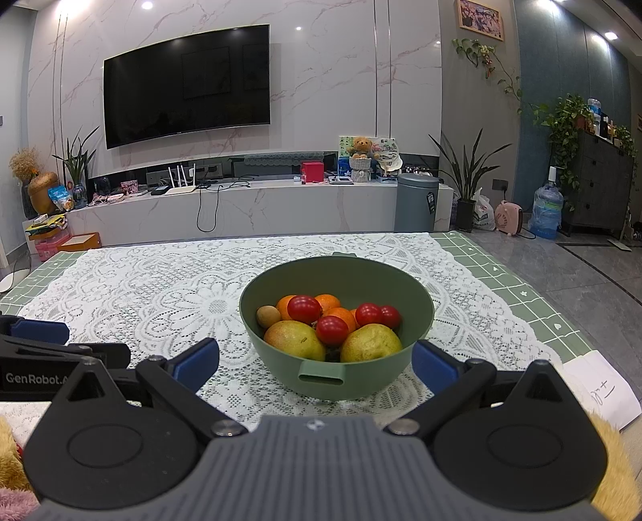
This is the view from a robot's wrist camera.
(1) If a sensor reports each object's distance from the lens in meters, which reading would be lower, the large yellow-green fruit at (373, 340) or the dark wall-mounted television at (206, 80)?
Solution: The large yellow-green fruit
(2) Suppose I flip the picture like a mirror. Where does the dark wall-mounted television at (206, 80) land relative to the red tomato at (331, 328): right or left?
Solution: Right
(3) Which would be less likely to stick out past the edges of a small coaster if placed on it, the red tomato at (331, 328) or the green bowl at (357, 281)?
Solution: The red tomato
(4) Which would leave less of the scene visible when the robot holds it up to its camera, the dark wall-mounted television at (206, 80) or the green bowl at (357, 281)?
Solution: The dark wall-mounted television
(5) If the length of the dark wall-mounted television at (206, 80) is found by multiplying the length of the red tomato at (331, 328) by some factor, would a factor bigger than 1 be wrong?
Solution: No
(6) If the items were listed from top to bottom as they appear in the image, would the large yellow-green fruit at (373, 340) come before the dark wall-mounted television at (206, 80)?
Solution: No
